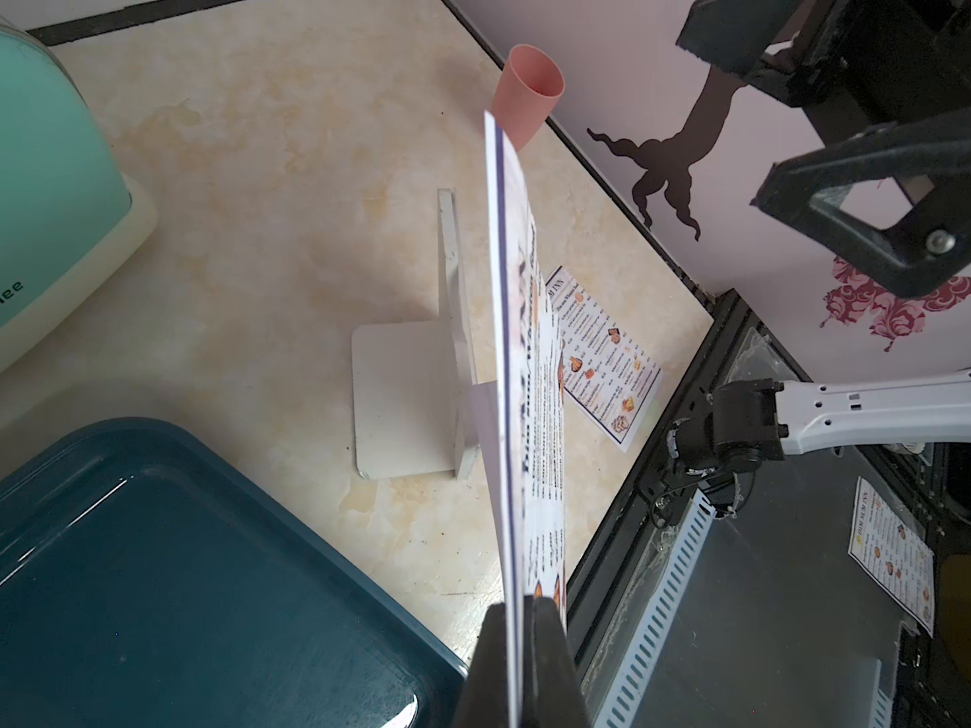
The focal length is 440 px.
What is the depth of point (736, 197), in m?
0.679
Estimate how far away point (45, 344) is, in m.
0.347
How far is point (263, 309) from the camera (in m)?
0.425
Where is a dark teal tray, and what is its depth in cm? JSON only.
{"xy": [127, 633], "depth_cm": 31.4}
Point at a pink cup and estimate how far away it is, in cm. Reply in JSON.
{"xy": [519, 105], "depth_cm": 55.3}
